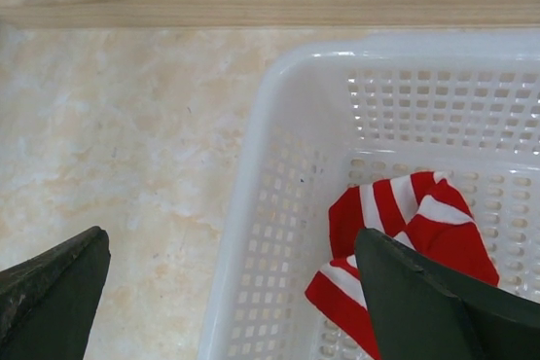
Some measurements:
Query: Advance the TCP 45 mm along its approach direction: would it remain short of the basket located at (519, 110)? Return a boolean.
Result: True
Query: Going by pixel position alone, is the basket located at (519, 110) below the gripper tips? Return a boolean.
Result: False.
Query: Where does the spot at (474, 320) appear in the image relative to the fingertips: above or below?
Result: The spot at (474, 320) appears below the fingertips in the image.
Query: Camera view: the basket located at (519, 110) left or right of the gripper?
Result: Right, judging by the image.
